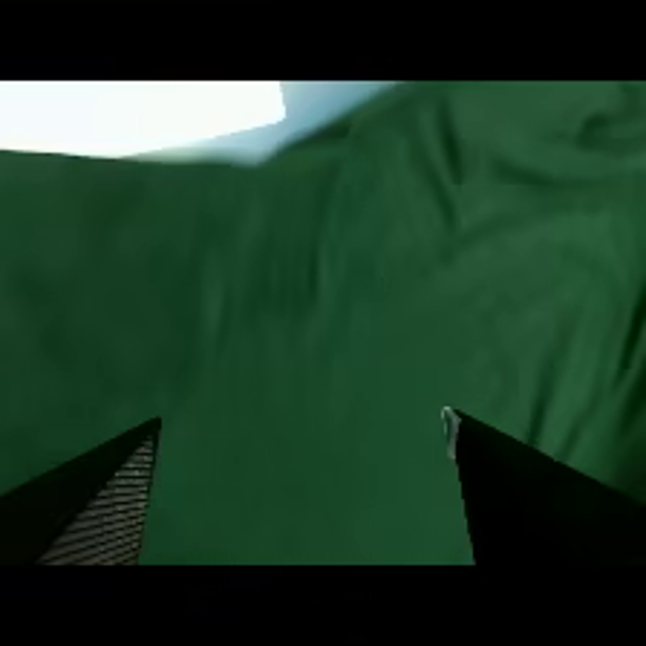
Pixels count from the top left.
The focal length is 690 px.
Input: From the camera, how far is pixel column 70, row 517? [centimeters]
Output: 11.2 cm.
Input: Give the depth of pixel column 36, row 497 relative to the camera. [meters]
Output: 0.118 m.
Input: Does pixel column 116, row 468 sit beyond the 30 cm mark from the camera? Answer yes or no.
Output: No.
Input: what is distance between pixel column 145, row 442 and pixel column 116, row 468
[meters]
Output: 0.018 m.
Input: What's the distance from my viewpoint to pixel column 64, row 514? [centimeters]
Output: 11.2 cm.
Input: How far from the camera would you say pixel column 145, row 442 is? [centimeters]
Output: 14.9 cm.
